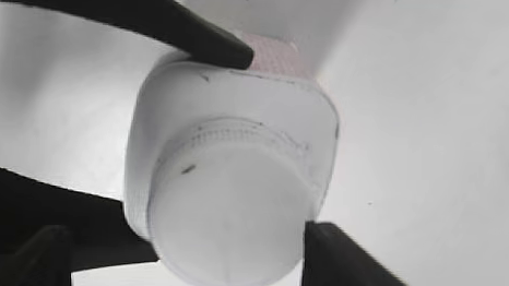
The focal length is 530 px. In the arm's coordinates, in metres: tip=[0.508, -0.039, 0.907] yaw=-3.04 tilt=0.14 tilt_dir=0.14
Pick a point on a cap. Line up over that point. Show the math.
Cap: at (228, 222)
Spot straight below the gripper: (188, 261)
Error right in the image ≈ 0.009 m
Error up in the image ≈ 0.010 m
Image right, in the arm's axes = (cos(yaw), sin(yaw)) = (cos(-3.04), sin(-3.04)) = (-0.995, -0.101)
Image up, in the arm's axes = (-sin(yaw), cos(yaw)) = (0.101, -0.995)
Move = error right * image right + error up * image up = 0.009 * (-0.995, -0.101) + 0.010 * (0.101, -0.995) = (-0.008, -0.011) m
New position = tip + move = (0.508, -0.039) + (-0.008, -0.011) = (0.500, -0.050) m
Length of the move = sqrt((-0.008)^2 + (-0.011)^2) = 0.014 m
Lined up before the move (within 0.02 m)? 0.014 < 0.02, so yes
